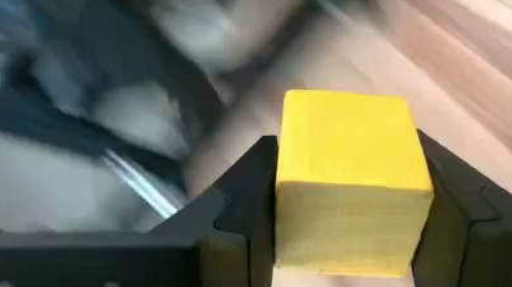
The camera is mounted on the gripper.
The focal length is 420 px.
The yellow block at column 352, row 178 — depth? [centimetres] From where the picture was taken, the yellow block at column 352, row 178 is about 7.7 centimetres away.
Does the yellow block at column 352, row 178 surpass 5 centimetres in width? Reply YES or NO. NO
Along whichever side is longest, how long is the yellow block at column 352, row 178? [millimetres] In real life, the yellow block at column 352, row 178 is about 41 millimetres long.
